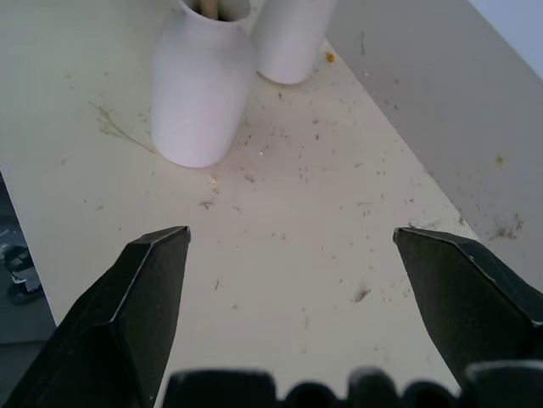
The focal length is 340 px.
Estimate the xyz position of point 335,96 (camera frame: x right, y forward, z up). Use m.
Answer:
(0.086, 0.426, 0.136)

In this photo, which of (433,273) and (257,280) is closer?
(433,273)

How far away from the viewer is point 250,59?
24.2 centimetres

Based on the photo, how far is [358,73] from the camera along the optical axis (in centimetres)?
46.3

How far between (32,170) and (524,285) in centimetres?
31.6

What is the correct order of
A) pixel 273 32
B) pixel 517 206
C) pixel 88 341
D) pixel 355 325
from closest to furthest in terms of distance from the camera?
pixel 88 341 → pixel 355 325 → pixel 273 32 → pixel 517 206

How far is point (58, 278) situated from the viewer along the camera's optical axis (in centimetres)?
24.0

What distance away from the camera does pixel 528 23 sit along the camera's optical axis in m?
0.555

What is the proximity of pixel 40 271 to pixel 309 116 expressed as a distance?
30.5 cm

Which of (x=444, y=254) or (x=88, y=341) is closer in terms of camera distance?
(x=88, y=341)

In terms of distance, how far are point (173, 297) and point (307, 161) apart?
0.957 feet

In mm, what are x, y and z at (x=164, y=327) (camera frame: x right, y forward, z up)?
(-25, 80, -30)

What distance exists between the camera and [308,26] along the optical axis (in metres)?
0.336

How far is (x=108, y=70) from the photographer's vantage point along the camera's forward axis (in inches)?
13.08

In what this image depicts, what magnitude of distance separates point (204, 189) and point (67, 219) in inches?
4.46

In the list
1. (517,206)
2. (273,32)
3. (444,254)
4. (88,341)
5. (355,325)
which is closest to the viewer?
(88,341)

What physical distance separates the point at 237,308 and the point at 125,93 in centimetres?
23.3

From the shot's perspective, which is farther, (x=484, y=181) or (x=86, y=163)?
(x=484, y=181)

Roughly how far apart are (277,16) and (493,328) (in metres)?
0.339

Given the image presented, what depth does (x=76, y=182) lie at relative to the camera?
0.899ft

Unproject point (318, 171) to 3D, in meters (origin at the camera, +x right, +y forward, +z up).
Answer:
(0.055, 0.363, 0.034)

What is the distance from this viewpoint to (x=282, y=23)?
333 millimetres

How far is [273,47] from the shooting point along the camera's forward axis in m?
0.355
